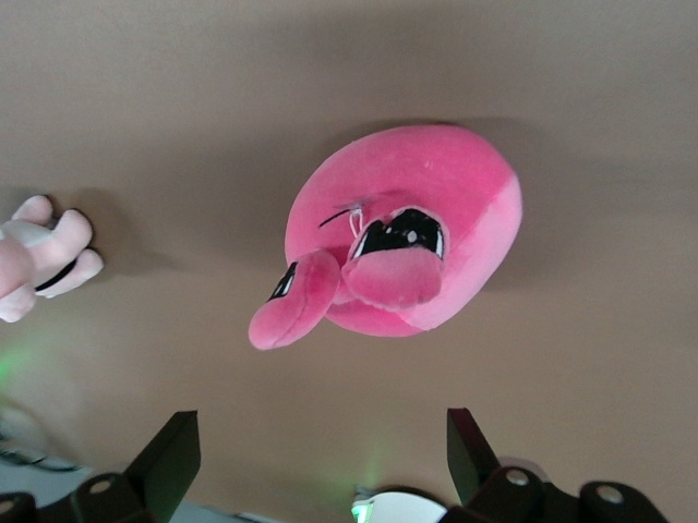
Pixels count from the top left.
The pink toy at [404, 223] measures 0.161 m across.
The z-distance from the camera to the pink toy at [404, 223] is 0.210 m.
